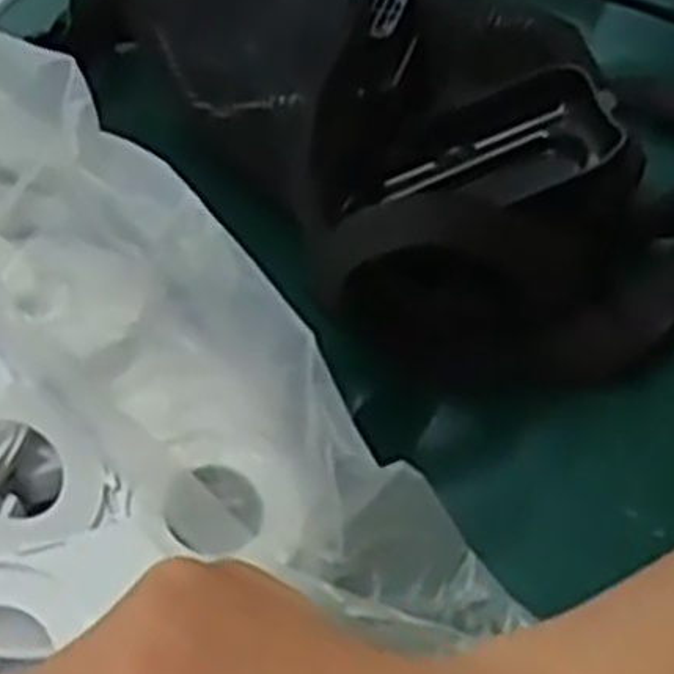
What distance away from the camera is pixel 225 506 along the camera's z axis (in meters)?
0.35

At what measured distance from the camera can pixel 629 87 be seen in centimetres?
53.9

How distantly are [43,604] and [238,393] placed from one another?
0.260ft

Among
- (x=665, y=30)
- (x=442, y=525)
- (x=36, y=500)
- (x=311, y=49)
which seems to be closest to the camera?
(x=442, y=525)

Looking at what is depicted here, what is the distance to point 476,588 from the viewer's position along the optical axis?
0.34 meters

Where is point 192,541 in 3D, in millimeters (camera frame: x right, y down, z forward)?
(-41, 58, 349)

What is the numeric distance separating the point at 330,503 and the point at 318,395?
30 millimetres

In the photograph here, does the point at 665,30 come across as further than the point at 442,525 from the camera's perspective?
Yes

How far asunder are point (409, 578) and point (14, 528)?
11.0cm

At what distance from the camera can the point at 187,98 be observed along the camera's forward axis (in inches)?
19.64

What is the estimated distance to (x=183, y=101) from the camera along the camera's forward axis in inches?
19.73

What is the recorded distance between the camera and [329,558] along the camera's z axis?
32.9 centimetres

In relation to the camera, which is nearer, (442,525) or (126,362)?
(442,525)

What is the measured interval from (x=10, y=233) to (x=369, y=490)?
0.593 feet

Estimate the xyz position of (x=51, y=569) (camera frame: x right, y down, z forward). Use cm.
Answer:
(-7.6, 6.2, 32.5)

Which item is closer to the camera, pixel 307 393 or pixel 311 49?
pixel 307 393

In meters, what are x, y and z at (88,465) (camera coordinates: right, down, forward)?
(-0.073, 0.038, 0.357)

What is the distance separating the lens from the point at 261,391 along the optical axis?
348 millimetres

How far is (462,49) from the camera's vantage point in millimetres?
517

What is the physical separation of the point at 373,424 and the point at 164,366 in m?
0.09

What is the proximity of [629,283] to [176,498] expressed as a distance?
0.18 meters

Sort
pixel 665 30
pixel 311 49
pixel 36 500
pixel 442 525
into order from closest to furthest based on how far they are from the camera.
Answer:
pixel 442 525
pixel 36 500
pixel 311 49
pixel 665 30

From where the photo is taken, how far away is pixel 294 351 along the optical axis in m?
0.34
